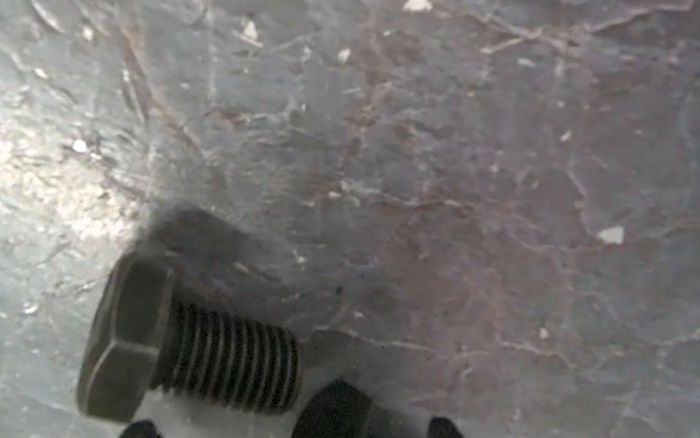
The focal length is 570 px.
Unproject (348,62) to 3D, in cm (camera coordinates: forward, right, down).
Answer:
(8.9, -0.1, -2.4)

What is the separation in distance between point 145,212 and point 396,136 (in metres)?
0.044

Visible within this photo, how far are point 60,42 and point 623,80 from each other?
91 mm

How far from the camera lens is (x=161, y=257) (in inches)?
3.85

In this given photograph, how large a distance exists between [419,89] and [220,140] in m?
0.034

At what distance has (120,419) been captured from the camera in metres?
0.085

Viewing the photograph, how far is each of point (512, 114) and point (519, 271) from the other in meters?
0.027

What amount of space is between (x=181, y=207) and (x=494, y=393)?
0.068 meters

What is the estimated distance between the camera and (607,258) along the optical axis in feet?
0.354

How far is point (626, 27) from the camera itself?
9.2cm

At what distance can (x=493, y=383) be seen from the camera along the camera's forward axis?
11.6 centimetres

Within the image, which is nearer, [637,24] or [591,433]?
[637,24]

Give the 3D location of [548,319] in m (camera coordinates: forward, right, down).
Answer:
(0.112, 0.036, 0.016)

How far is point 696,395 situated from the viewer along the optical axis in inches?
4.79

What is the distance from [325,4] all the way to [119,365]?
2.29 inches

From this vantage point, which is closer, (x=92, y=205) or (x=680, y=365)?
(x=92, y=205)

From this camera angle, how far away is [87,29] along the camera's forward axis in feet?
0.268

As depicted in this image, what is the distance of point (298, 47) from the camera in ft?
0.285

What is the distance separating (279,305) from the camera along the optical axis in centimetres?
10.4

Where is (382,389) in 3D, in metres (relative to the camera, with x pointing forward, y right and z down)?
(0.113, 0.005, 0.029)
